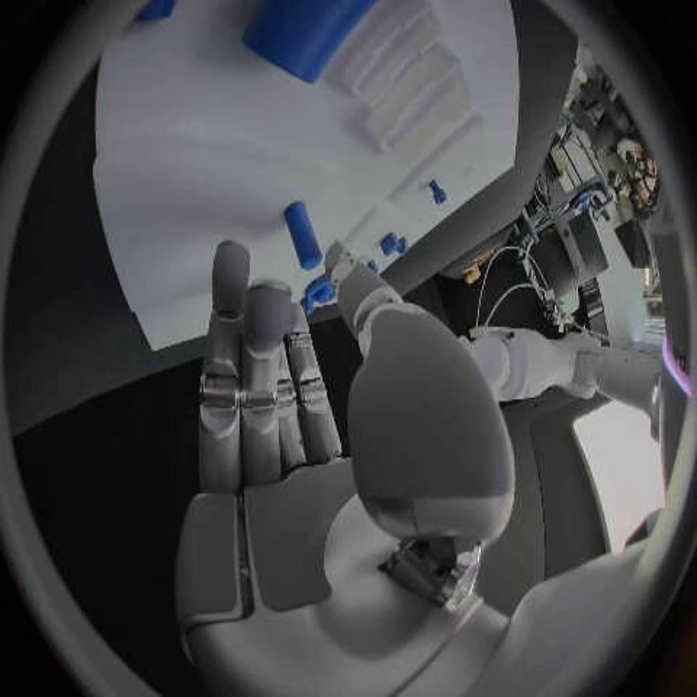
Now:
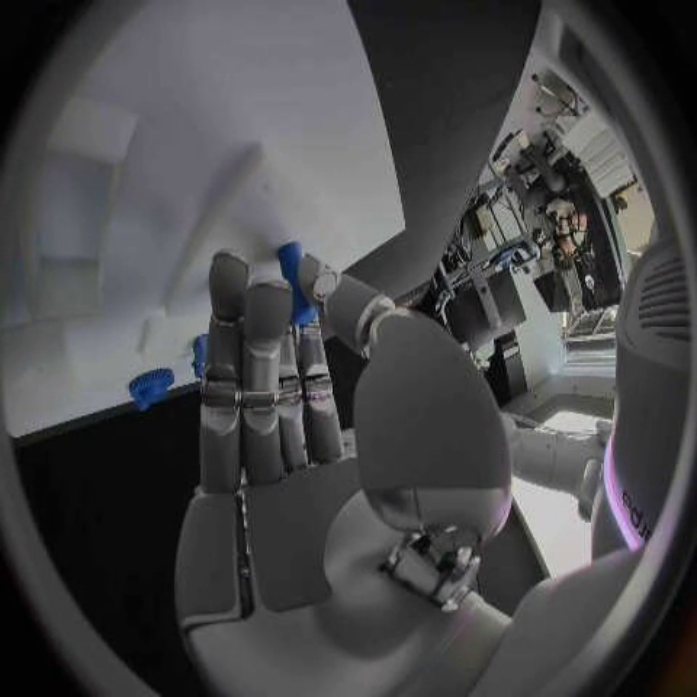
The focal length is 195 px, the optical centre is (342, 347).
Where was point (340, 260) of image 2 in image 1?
[477, 187]
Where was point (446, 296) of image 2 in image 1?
[529, 241]
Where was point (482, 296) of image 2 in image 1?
[565, 241]
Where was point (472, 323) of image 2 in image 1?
[556, 269]
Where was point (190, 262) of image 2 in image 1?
[427, 167]
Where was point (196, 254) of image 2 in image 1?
[432, 164]
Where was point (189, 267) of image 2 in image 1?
[425, 171]
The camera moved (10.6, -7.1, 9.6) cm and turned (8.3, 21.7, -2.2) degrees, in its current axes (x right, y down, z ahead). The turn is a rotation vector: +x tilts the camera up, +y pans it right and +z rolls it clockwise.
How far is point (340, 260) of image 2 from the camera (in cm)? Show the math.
In image 1: (477, 187)
Lens distortion: too large to triangulate
Depth by eye: about 18.5 cm
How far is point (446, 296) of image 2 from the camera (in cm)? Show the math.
In image 1: (529, 241)
Lens distortion: too large to triangulate
Depth by eye: about 101.8 cm
